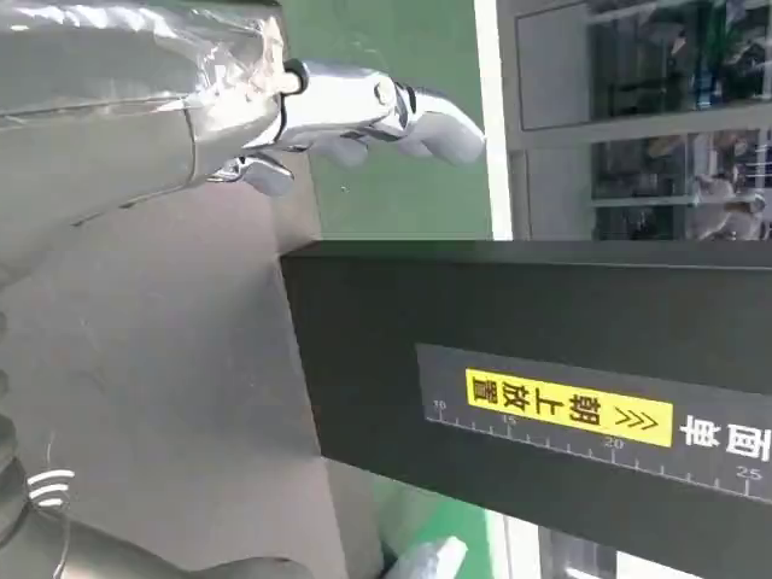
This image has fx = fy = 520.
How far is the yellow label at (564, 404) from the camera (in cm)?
23.1
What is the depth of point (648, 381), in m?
0.214
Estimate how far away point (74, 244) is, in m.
0.221
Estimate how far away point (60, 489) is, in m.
0.222
